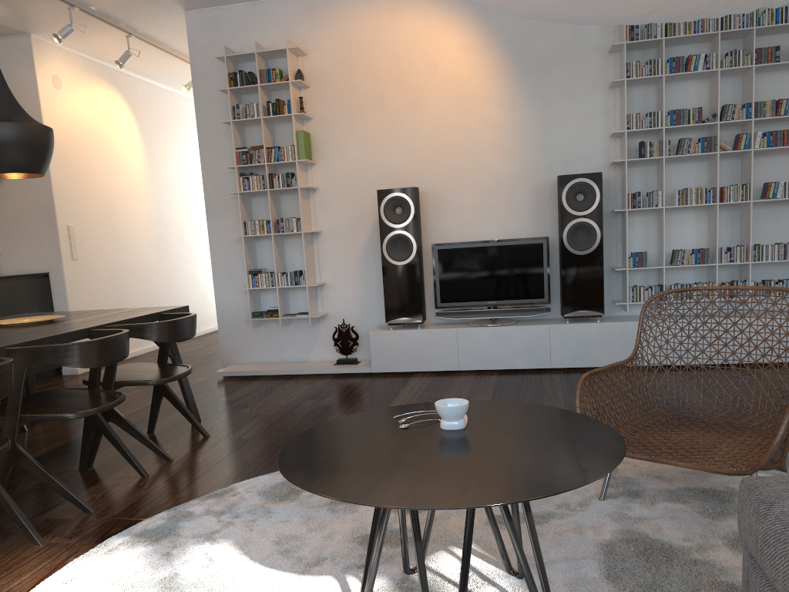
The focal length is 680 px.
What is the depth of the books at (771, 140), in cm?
442.5
